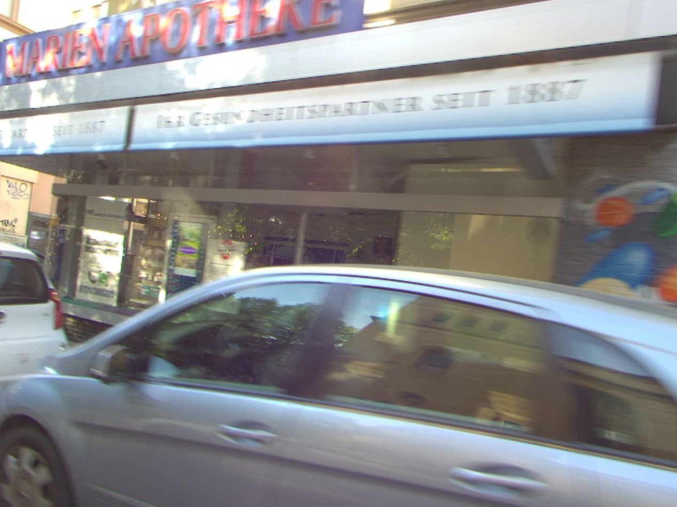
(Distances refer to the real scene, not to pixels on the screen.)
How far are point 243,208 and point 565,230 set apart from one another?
3978 mm

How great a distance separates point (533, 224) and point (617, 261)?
3.58ft

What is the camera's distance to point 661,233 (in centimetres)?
449

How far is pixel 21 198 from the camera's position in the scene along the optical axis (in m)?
21.2

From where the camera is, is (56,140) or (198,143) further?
(56,140)

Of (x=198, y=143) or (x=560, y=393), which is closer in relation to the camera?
(x=560, y=393)

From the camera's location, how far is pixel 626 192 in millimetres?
4641

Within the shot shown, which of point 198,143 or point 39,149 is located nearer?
point 198,143

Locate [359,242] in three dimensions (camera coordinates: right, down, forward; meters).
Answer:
(0.44, -0.22, 11.37)

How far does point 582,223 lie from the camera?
4.78m

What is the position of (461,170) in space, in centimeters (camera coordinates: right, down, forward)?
(137, -89, 606)

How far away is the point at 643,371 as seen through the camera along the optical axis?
1.59 m

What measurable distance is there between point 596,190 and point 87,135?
515 cm

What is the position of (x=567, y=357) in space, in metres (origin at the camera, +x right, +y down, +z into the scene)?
(0.72, 0.32, 1.68)

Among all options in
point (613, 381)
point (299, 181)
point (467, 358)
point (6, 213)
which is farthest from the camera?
point (6, 213)

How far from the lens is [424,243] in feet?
20.3

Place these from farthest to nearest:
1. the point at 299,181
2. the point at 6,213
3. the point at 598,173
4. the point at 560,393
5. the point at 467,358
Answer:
the point at 6,213 → the point at 299,181 → the point at 598,173 → the point at 467,358 → the point at 560,393

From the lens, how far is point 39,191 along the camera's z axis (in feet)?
71.8

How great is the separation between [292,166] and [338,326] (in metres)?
5.87

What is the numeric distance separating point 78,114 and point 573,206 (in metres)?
5.20

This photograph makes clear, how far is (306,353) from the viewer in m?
3.51

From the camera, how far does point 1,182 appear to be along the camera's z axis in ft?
67.3

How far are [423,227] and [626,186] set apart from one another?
6.99ft
